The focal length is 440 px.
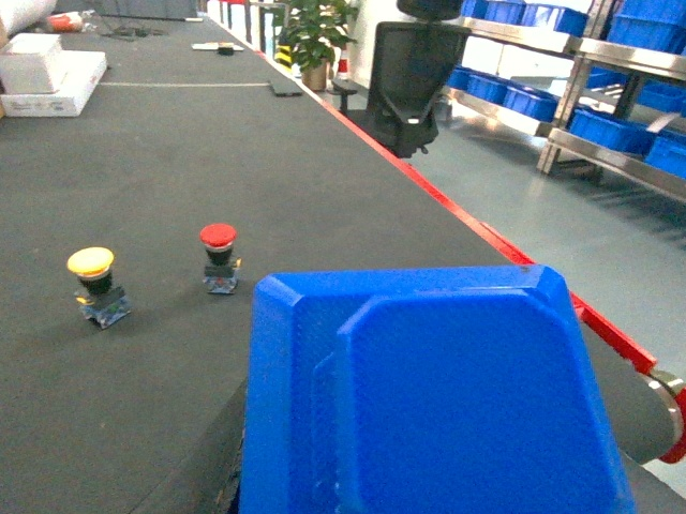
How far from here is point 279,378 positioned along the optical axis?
6.3 centimetres

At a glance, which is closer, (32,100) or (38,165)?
(38,165)

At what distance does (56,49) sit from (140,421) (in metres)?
1.125

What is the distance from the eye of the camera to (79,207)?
25.86 inches

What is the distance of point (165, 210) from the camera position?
2.211 feet

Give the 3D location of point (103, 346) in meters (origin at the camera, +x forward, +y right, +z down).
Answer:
(0.427, -0.247, 0.079)

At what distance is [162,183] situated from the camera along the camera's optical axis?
2.465 ft

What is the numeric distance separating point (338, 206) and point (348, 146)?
30.7 cm

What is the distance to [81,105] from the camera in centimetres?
103.5

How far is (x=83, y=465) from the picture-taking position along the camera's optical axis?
0.331 metres

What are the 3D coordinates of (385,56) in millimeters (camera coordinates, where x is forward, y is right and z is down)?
(2033, 153, -998)

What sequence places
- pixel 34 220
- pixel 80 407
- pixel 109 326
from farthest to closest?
pixel 34 220
pixel 109 326
pixel 80 407

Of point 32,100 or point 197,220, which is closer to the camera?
point 197,220

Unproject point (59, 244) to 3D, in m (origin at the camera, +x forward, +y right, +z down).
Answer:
(0.569, -0.388, -0.030)

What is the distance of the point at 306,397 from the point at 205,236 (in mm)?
438

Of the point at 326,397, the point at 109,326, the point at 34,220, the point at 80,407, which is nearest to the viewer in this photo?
the point at 326,397

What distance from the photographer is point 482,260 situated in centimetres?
63.0

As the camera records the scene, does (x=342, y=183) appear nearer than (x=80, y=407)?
No

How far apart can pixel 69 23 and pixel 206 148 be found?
1560 mm

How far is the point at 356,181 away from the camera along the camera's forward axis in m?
0.830

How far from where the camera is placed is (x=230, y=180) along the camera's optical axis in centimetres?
78.5

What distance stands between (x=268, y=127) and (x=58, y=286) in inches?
26.37

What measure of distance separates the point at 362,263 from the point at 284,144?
1.596ft
